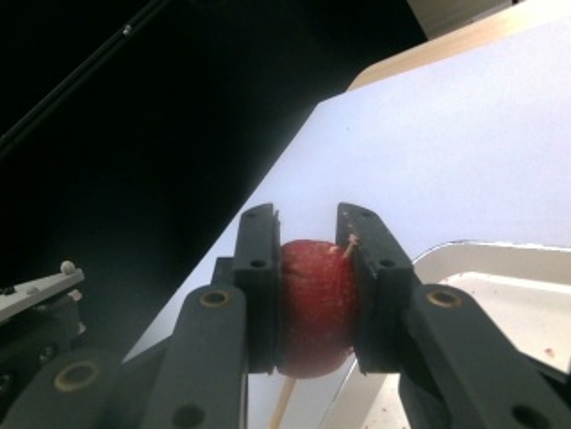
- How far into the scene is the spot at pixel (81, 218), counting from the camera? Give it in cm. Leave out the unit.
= 92.9
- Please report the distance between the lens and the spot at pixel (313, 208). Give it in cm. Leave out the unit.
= 37.7
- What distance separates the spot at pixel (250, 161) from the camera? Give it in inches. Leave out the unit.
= 44.0
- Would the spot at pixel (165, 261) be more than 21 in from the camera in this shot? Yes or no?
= Yes
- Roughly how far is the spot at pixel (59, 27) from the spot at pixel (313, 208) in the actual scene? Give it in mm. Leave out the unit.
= 930
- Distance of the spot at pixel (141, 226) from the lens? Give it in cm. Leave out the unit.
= 99.4
